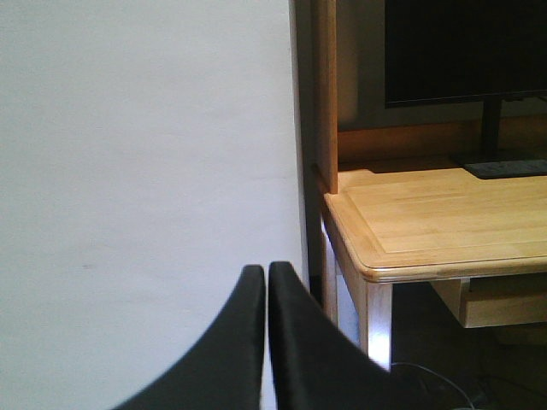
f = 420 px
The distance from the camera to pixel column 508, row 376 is 1331 millimetres.
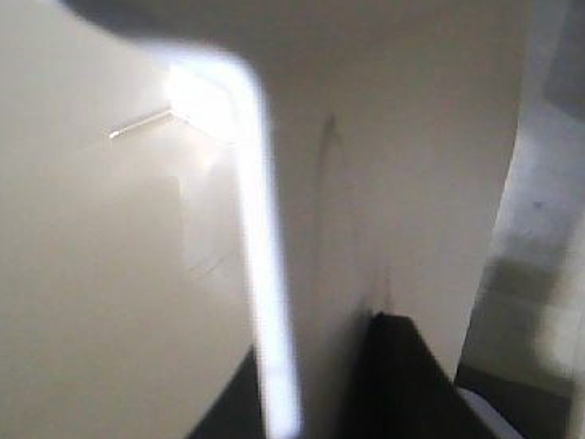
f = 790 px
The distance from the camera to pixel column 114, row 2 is 93 millimetres.
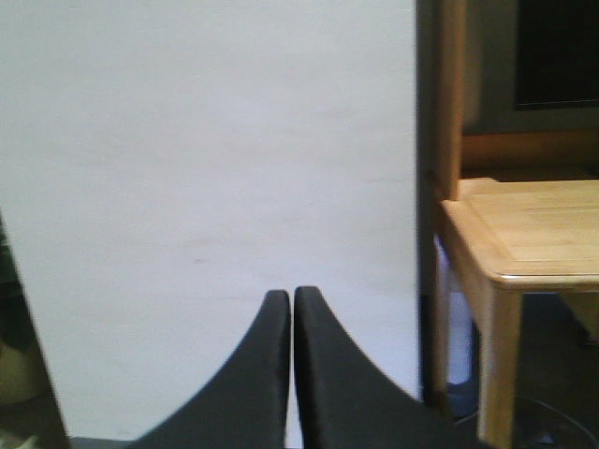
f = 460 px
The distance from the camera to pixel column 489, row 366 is 677 millimetres.
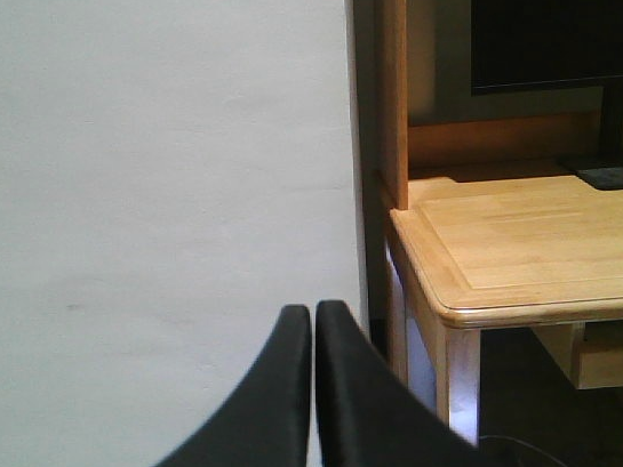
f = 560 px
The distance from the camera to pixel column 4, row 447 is 1009 millimetres.
